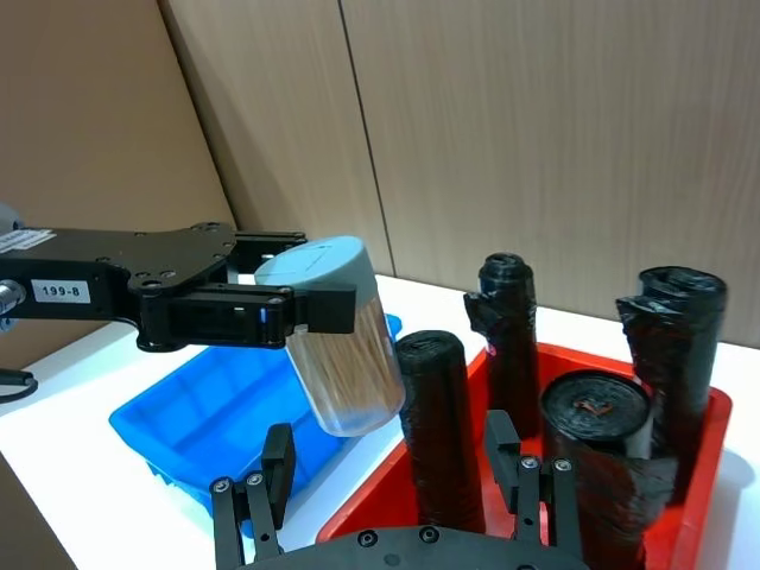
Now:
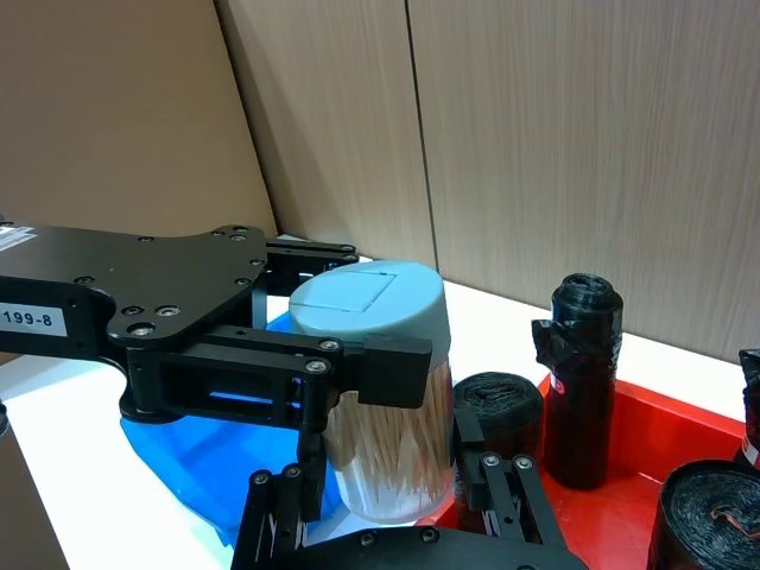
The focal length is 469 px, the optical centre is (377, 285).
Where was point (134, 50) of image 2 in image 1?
[95, 82]
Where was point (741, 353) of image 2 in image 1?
[616, 301]
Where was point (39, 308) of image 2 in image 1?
[70, 282]
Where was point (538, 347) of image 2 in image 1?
[471, 317]
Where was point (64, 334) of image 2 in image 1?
[88, 301]
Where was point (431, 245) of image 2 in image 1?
[386, 247]
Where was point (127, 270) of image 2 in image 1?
[133, 250]
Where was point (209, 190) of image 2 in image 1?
[174, 210]
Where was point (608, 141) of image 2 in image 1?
[526, 145]
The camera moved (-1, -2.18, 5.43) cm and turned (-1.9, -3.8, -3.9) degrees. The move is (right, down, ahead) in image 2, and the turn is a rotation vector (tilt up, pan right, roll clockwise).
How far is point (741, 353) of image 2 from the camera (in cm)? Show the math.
Match in image 1: (616, 301)
Lens distortion: small
Without the rotation = (616, 301) rotated by (1.9, 3.8, 3.9) degrees = (655, 304)
Parallax in x = 655 − 741 = -86 px
Pixels from centre = 655 − 377 = 278 px
Depth = (focal length × move right − pixels from centre × move ahead) ÷ parallax = (469 × (-1) − 278 × 5.43) ÷ (-86) = (-469 − 1509.54) ÷ (-86) = -1978.54 ÷ (-86) = 23.0 cm
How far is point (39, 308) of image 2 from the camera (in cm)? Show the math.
Match in image 1: (70, 282)
Lens distortion: small
Without the rotation = (70, 282) rotated by (1.9, 3.8, 3.9) degrees = (114, 248)
Parallax in x = 114 − 39 = 75 px
Pixels from centre = 114 − 377 = -263 px
Depth = (focal length × move right − pixels from centre × move ahead) ÷ parallax = (469 × (-1) − (-263) × 5.43) ÷ 75 = (-469 − (-1428.09)) ÷ 75 = 959.09 ÷ 75 = 12.8 cm
